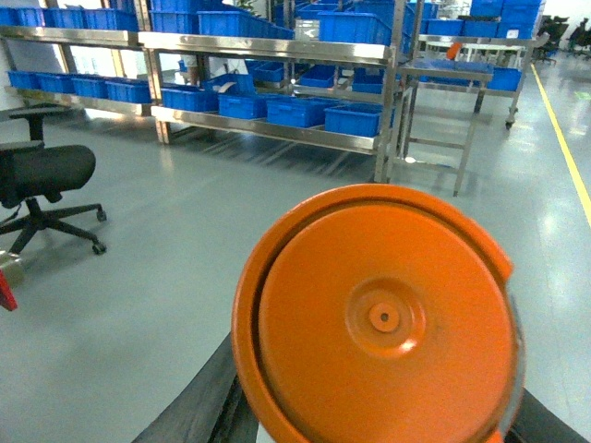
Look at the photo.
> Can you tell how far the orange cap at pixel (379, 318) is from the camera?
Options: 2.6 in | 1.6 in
2.6 in
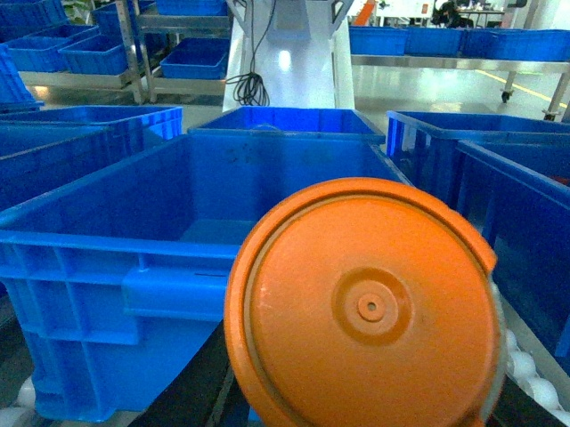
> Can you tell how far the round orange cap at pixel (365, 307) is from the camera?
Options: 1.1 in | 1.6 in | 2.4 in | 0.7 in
2.4 in
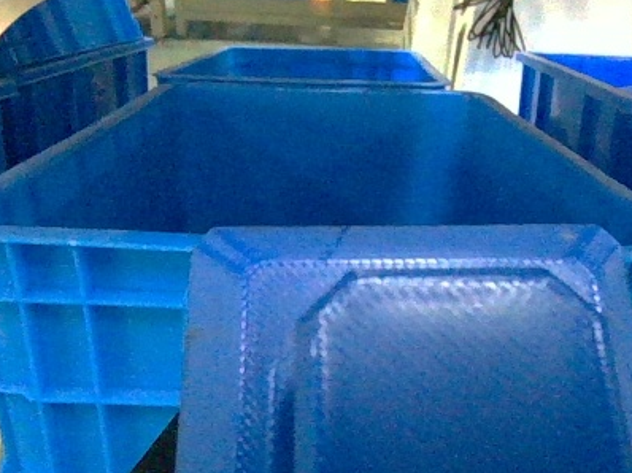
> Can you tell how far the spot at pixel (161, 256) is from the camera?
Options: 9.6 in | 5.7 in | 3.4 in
9.6 in
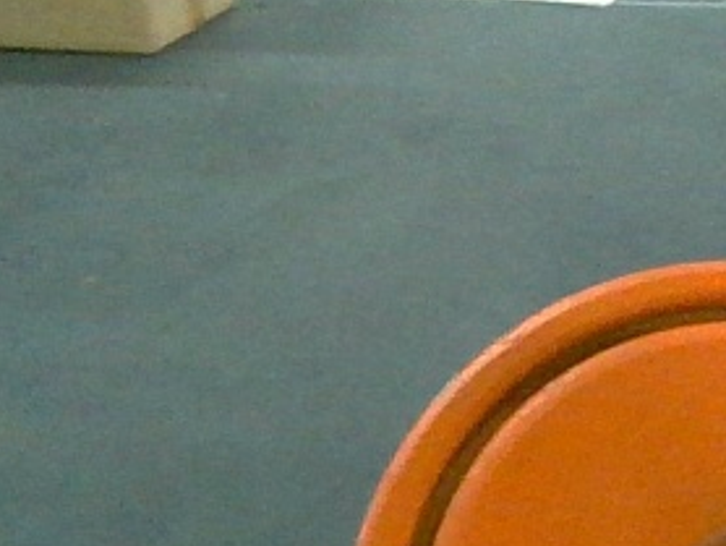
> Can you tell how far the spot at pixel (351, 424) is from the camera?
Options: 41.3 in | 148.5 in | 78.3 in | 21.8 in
21.8 in
